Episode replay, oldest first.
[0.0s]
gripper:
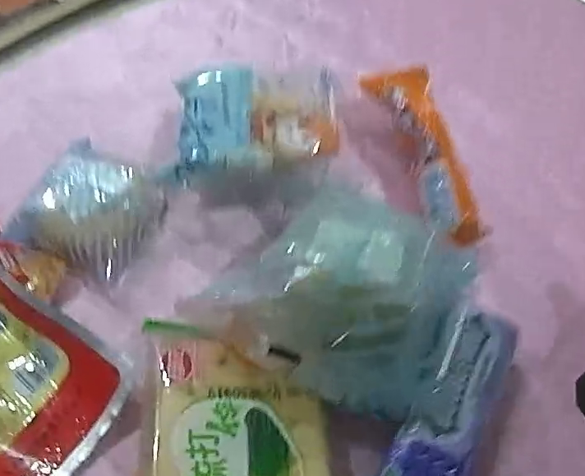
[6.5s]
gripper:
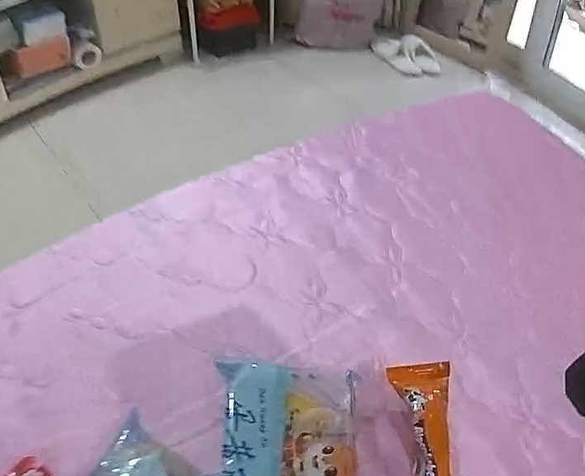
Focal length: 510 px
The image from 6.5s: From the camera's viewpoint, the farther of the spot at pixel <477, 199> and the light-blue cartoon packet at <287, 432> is the spot at pixel <477, 199>.
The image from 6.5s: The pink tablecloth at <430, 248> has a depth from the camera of 37 centimetres.
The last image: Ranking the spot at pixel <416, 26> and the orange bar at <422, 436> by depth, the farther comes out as the spot at pixel <416, 26>.
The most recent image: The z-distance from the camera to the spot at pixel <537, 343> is 32 centimetres.
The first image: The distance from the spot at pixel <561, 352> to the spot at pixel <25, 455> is 20 centimetres.
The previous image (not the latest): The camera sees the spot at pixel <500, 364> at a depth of 15 centimetres.
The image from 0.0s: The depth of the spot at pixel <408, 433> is 13 centimetres.
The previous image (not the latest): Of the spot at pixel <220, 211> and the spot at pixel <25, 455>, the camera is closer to the spot at pixel <25, 455>.
